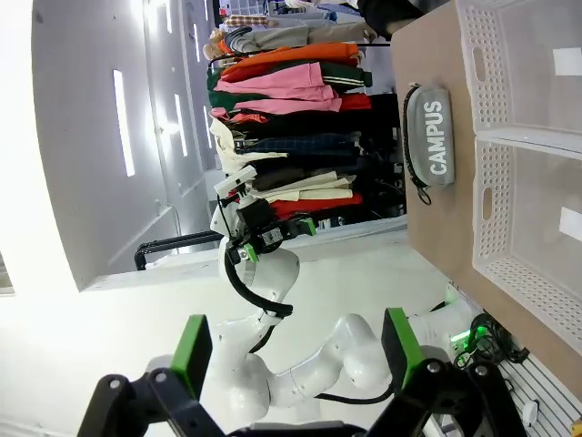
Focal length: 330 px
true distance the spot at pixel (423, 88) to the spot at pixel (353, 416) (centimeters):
222
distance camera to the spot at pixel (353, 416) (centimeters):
206
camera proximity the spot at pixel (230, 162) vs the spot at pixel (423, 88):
spot at pixel (423, 88)
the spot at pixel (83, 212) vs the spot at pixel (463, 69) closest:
spot at pixel (463, 69)
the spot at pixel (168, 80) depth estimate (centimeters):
424
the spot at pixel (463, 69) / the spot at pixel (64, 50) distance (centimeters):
258
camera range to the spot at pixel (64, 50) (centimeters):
179
